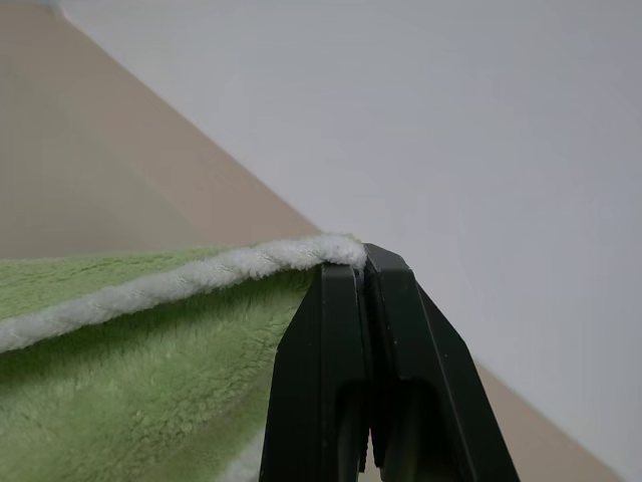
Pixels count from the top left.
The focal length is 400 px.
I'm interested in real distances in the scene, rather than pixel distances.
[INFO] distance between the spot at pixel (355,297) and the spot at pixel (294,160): 509 millimetres
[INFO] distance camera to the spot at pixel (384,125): 492 millimetres
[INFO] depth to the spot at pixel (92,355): 93 millimetres
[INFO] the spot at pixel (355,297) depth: 75 millimetres
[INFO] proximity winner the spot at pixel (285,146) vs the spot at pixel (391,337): The spot at pixel (391,337)
